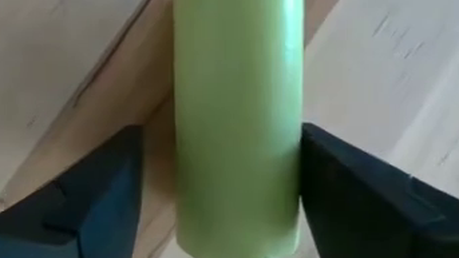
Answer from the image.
Question: Q: how far are the fingertips from the light green wooden cylinder seen at x=236, y=120?
(A) 80 millimeters (B) 39 millimeters (C) 19 millimeters (D) 164 millimeters
Answer: C

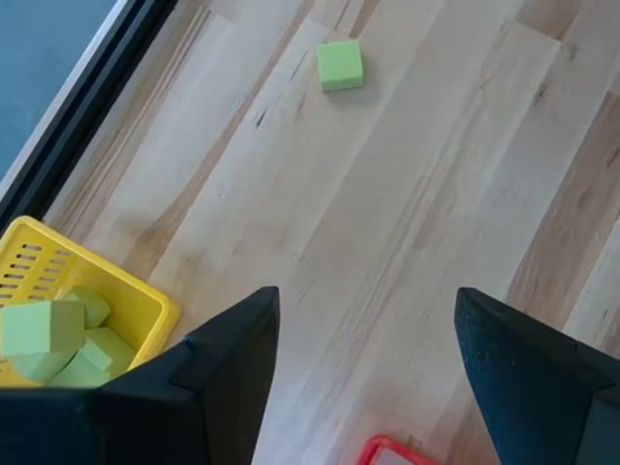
Question: Q: how far are the fingertips from the yellow bin seen at x=49, y=337?
(A) 218 millimeters (B) 380 millimeters (C) 125 millimeters (D) 663 millimeters
Answer: A

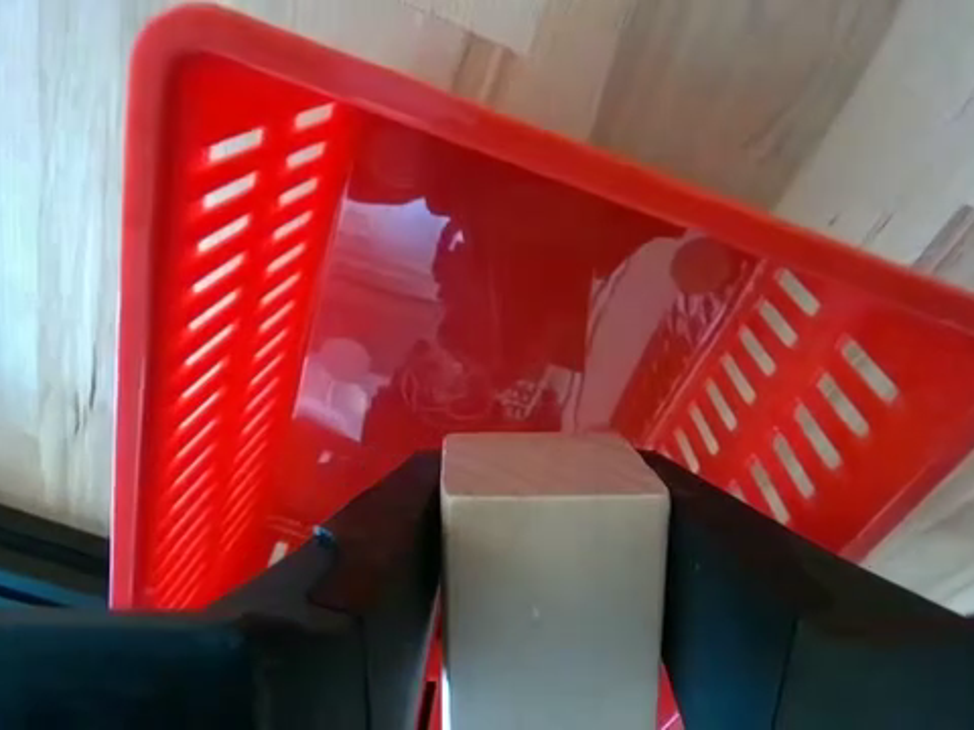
Question: Q: how far are the fingertips from the tan wood block seen at x=554, y=558?
(A) 75 millimeters (B) 126 millimeters (C) 44 millimeters (D) 26 millimeters
Answer: D

